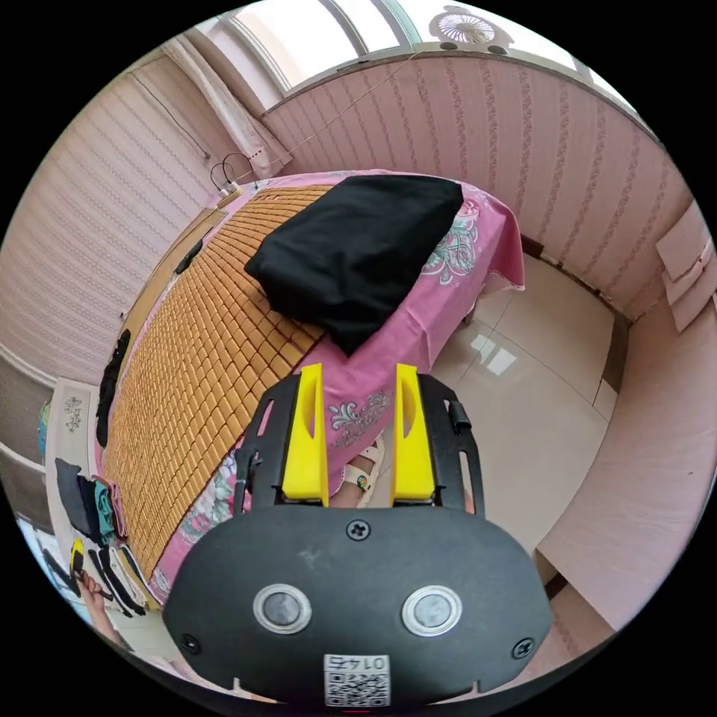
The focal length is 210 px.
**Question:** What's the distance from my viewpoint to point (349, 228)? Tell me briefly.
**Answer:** In camera coordinates, point (349, 228) has a depth of 9.6 inches.

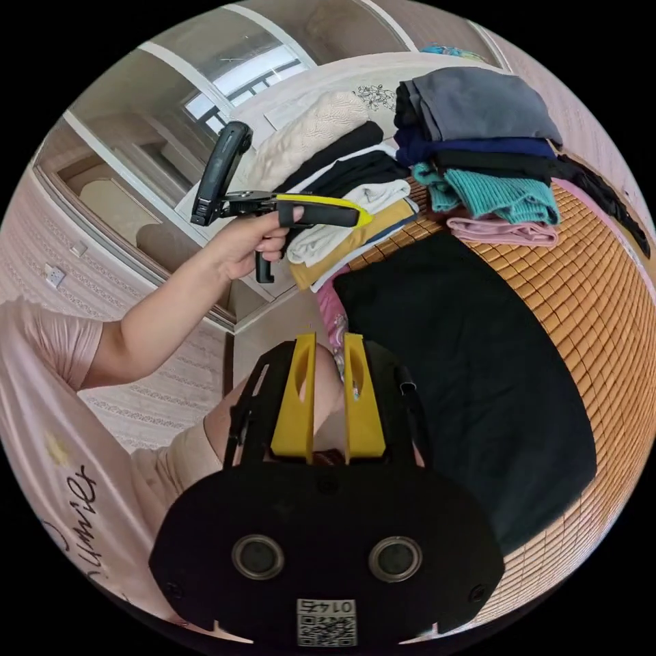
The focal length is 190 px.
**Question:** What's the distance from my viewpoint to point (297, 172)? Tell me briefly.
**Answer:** In camera coordinates, point (297, 172) has a depth of 9.3 inches.

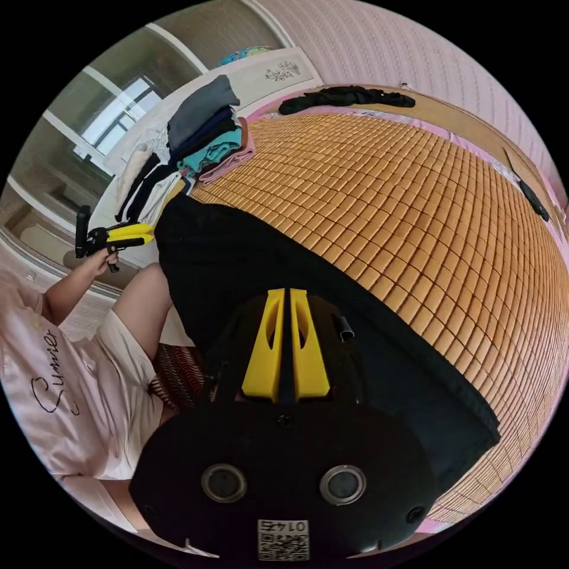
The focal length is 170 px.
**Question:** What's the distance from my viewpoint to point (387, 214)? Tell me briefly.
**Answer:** In camera coordinates, point (387, 214) has a depth of 8.9 inches.

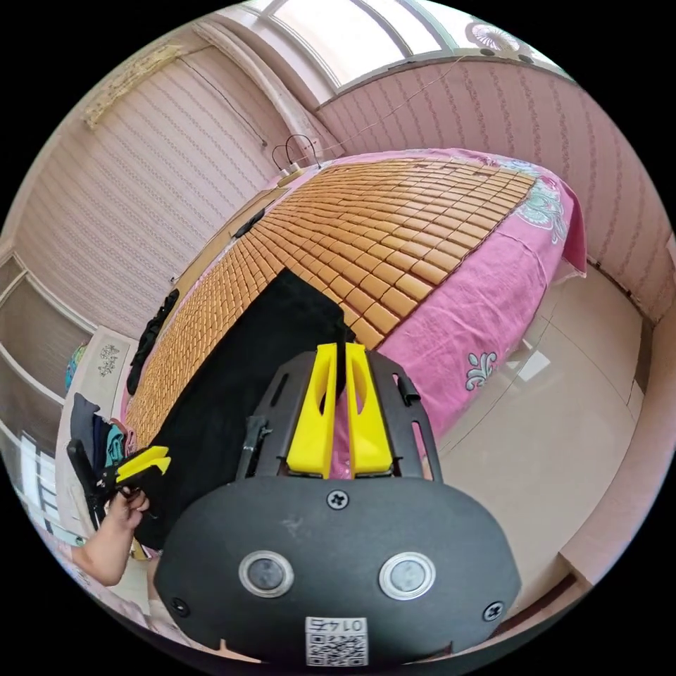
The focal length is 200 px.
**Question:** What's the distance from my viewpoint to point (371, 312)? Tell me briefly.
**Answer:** In camera coordinates, point (371, 312) has a depth of 8.1 inches.

